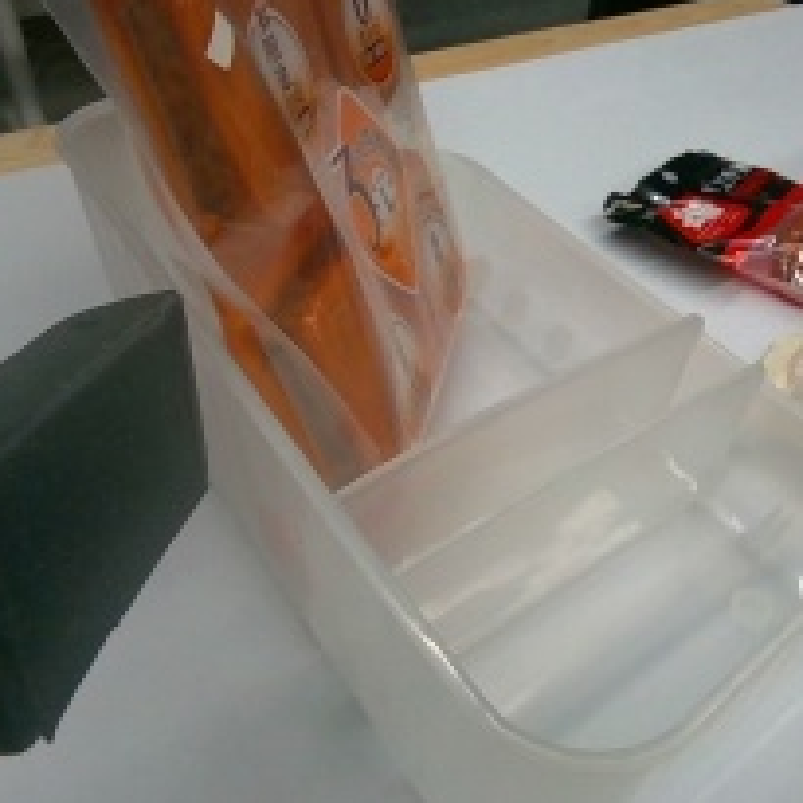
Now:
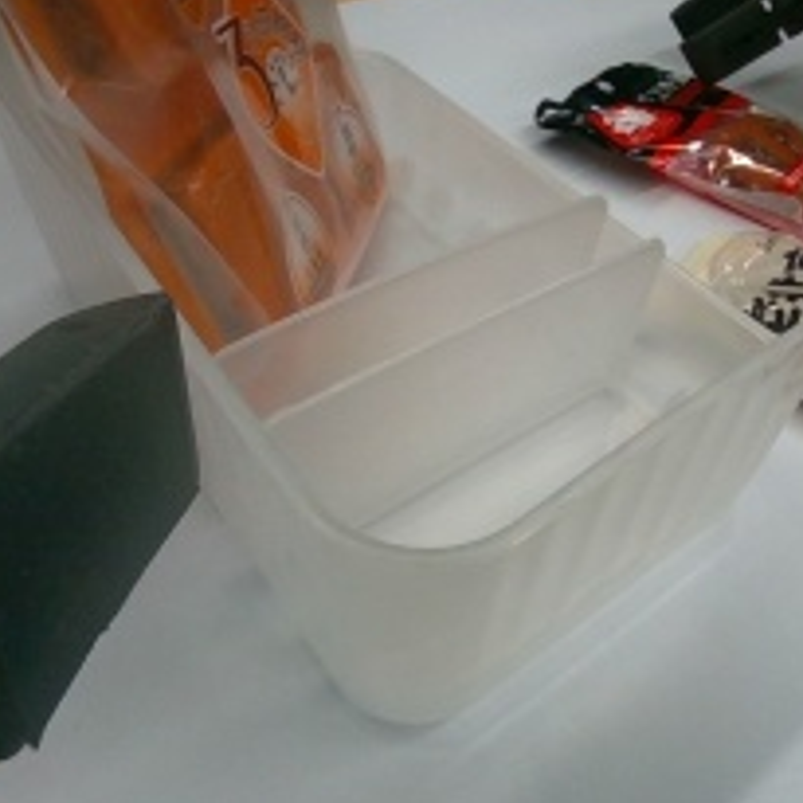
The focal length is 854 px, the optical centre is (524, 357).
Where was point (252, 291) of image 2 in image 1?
[361, 422]
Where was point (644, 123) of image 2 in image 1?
[712, 217]
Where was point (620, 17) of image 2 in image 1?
[674, 96]
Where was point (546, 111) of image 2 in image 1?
[613, 203]
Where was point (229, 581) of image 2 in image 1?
[324, 714]
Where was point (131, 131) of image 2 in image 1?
[258, 274]
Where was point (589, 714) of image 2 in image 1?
out of view
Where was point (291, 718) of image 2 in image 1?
out of view
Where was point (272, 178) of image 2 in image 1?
[378, 303]
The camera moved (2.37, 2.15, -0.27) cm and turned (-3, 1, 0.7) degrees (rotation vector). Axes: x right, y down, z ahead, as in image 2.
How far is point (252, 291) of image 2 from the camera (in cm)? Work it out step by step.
Match in image 1: (361, 422)
Lens distortion: small
Corrected for the turn = (361, 422) rotated by (3, -1, -0.7) degrees = (346, 379)
Disparity in x = 346 − 252 = 94 px
Pixels from centre = 346 − 524 = -178 px
Depth = (focal length × move right − pixels from centre × move ahead) ÷ disparity = (854 × 2.37 − (-178) × (-0.27)) ÷ 94 = (2023.98 − 48.06) ÷ 94 = 1975.92 ÷ 94 = 21.0 cm
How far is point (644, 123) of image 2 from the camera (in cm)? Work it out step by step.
Match in image 1: (712, 217)
Lens distortion: small
Corrected for the turn = (712, 217) rotated by (3, -1, -0.7) degrees = (696, 169)
Disparity in x = 696 − 644 = 52 px
Pixels from centre = 696 − 524 = 172 px
Depth = (focal length × move right − pixels from centre × move ahead) ÷ disparity = (854 × 2.37 − 172 × (-0.27)) ÷ 52 = (2023.98 − (-46.44)) ÷ 52 = 2070.42 ÷ 52 = 39.8 cm
